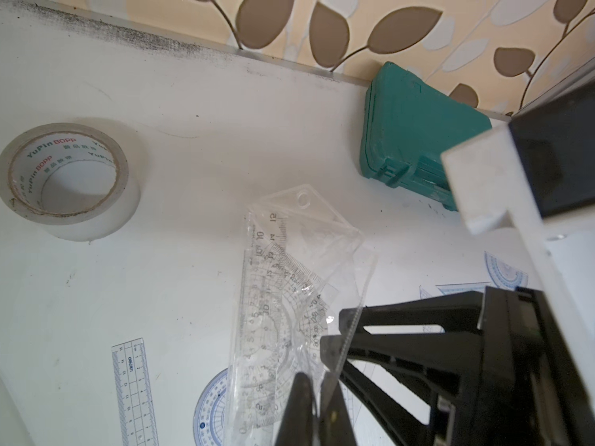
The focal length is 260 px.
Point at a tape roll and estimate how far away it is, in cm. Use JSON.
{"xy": [65, 182], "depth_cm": 27.8}
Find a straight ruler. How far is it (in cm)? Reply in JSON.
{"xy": [128, 353], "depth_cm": 25.8}
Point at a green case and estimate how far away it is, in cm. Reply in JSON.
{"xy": [418, 122], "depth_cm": 42.0}
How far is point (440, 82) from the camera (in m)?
0.542
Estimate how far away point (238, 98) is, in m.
0.383
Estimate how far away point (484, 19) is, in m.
0.435
